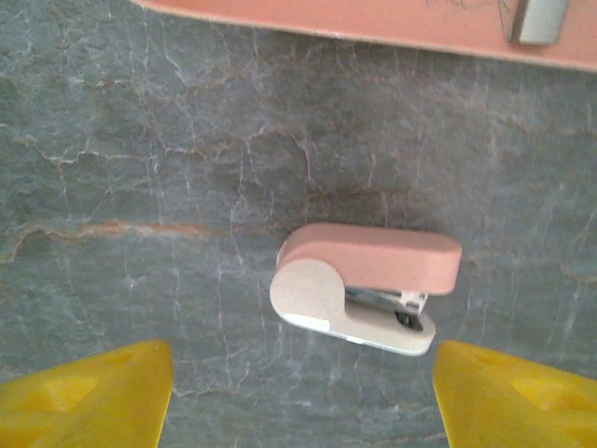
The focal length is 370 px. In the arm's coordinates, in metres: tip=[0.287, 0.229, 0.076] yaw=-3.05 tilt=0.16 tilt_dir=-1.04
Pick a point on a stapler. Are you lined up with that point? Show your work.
Stapler: at (367, 285)
Where the gripper would land: (309, 294)
Offset right in the picture: about 0.020 m
Offset up in the picture: about 0.002 m
Picture right, in the arm's axes = (cos(yaw), sin(yaw)) = (cos(-3.05), sin(-3.05)) = (-0.996, -0.091)
Picture up, in the arm's axes = (-sin(yaw), cos(yaw)) = (0.091, -0.996)
Move = offset right * picture right + offset up * picture up = 0.020 * (-0.996, -0.091) + 0.002 * (0.091, -0.996) = (-0.020, -0.004) m
New position = tip + move = (0.287, 0.229) + (-0.020, -0.004) = (0.267, 0.225) m
Length of the move = sqrt((-0.020)^2 + (-0.004)^2) = 0.02040 m
Lined up (within 0.02 m)? 0.02040 >= 0.02, so no
